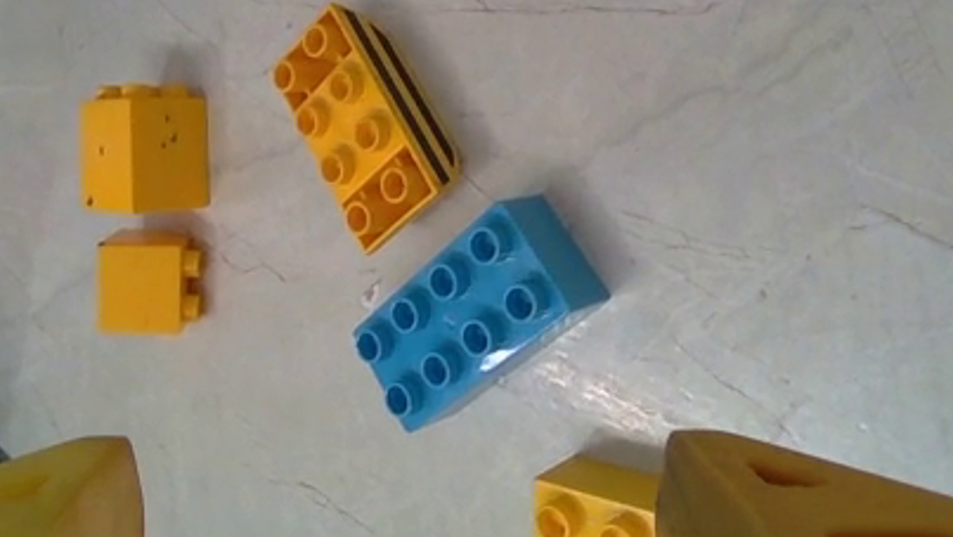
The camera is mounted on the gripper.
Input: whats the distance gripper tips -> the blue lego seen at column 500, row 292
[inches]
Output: 5.3 in
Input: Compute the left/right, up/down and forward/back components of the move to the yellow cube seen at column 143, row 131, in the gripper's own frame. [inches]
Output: left: 3.2 in, down: 2.4 in and forward: 8.1 in
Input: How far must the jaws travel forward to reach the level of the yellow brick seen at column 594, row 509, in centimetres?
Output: 8.2 cm
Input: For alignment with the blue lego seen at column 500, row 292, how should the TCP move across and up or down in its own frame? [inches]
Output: right: 1.0 in and down: 2.4 in
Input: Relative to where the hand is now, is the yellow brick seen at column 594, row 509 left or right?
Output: right
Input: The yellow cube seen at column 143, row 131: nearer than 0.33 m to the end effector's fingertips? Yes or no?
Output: yes
